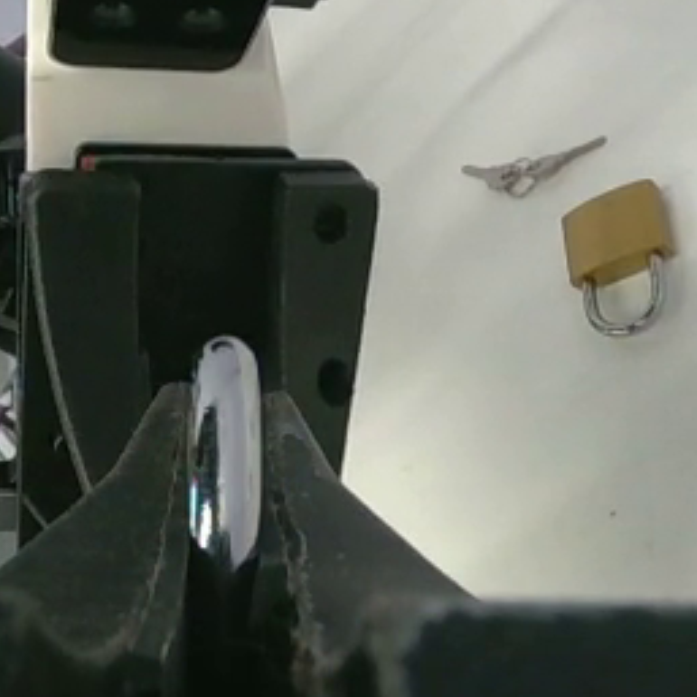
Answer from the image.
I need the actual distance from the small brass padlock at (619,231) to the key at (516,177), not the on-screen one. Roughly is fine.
3 inches
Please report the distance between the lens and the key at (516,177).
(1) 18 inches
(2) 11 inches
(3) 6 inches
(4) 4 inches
1
